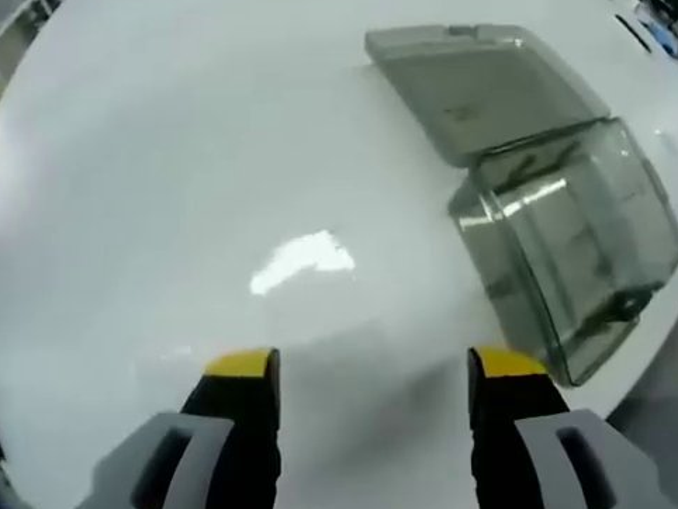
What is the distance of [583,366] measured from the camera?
3.88 inches

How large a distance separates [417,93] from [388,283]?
0.104 metres

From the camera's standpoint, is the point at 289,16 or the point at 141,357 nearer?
the point at 141,357

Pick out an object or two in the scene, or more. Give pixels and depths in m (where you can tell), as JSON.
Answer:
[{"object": "white table", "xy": [161, 149], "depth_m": 0.171}, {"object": "clear plastic box", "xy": [568, 234]}]

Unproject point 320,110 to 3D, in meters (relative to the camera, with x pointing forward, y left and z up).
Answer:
(0.176, 0.014, 0.091)

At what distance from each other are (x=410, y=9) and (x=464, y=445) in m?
0.349

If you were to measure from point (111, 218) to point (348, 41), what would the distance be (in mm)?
220

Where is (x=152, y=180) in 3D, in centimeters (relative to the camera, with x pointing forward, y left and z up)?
(16.6, 12.4, 4.4)

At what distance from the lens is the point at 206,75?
0.612ft

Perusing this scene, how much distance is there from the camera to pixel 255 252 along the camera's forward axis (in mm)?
155

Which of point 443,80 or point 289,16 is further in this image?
point 289,16

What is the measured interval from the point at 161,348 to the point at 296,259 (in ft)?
0.313

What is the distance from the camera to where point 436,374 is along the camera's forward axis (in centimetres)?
14.0

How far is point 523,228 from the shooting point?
0.514ft

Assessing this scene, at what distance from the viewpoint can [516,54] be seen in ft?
0.583

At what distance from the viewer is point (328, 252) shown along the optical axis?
0.508 feet

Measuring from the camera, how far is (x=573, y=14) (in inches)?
9.39

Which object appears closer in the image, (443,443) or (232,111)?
(443,443)
